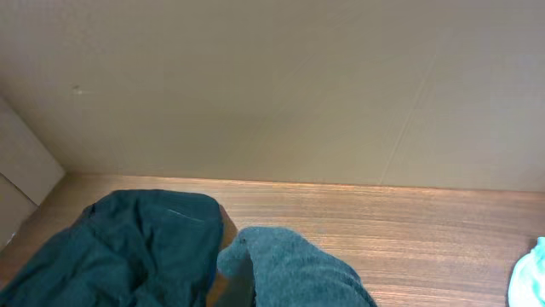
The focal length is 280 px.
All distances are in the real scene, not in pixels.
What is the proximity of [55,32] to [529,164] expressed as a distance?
36.67 inches

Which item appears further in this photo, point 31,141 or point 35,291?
point 31,141

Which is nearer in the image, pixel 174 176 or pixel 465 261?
pixel 465 261

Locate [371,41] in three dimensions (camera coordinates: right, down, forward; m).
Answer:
(0.150, -0.171, 0.417)

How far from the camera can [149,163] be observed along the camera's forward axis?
69.1 cm

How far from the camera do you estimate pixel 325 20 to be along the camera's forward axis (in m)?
0.40

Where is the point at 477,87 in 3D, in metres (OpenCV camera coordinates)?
(0.340, -0.110, 0.454)

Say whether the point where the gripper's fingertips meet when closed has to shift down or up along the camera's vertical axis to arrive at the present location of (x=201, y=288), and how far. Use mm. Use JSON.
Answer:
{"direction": "down", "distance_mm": 184}

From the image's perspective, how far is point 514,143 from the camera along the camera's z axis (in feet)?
1.75

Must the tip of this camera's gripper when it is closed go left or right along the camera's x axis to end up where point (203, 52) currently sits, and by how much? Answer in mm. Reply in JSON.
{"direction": "left", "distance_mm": 115}

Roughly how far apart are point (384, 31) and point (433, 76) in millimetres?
121

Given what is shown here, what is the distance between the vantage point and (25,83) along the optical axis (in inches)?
21.48

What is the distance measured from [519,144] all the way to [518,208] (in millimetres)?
170

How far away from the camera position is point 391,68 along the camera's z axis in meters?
0.45

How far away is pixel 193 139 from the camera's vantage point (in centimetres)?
61.3

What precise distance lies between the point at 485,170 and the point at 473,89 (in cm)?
23.6

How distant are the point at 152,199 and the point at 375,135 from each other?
0.48 meters

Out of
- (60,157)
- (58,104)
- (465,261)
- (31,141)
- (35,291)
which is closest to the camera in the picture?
(35,291)

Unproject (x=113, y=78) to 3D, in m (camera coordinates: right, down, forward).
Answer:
(-0.299, -0.141, 0.515)

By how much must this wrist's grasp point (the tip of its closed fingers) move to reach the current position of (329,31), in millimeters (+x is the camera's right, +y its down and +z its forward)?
(87, -217, 316)

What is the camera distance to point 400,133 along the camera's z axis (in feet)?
1.78

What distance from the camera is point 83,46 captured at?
0.47 meters

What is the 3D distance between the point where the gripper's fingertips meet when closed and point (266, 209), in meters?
0.55

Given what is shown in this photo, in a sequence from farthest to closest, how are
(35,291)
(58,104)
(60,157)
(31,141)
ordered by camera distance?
(60,157), (31,141), (58,104), (35,291)

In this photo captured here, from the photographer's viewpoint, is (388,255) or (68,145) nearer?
(388,255)

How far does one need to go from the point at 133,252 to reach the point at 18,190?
390 millimetres

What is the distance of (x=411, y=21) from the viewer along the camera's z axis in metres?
0.39
